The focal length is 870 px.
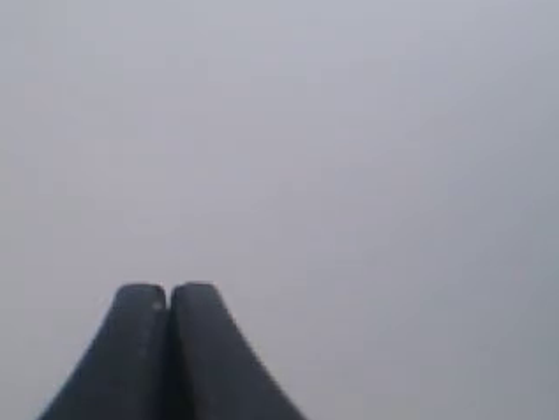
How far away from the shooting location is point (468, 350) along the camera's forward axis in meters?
0.685

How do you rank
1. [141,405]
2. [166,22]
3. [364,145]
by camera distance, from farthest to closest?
1. [364,145]
2. [166,22]
3. [141,405]

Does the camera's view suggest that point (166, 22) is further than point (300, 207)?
No

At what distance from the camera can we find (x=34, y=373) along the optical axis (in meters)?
0.614

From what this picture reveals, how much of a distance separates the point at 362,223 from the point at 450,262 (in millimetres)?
74

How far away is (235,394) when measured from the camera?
0.295ft

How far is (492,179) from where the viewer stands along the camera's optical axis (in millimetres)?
639

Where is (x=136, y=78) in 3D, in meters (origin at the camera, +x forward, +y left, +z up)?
(0.555, 0.092, 0.085)

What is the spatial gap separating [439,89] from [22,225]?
0.298 metres

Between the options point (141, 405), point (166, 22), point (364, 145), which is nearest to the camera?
point (141, 405)

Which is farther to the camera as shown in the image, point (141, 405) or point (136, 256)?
point (136, 256)

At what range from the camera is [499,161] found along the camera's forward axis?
63.6 centimetres

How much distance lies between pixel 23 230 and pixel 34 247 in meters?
0.015

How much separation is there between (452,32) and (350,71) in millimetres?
73

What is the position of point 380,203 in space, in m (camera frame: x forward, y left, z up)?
(0.627, -0.069, 0.005)

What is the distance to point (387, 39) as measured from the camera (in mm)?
585

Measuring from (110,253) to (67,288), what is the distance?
0.039 m

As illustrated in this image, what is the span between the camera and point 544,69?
61.9 cm

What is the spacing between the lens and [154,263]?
1.980 ft

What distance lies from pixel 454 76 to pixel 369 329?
19.2 cm

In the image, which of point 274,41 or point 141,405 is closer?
point 141,405

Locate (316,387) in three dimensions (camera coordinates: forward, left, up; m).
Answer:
(0.668, -0.025, -0.128)

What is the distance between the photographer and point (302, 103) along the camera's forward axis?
587 millimetres
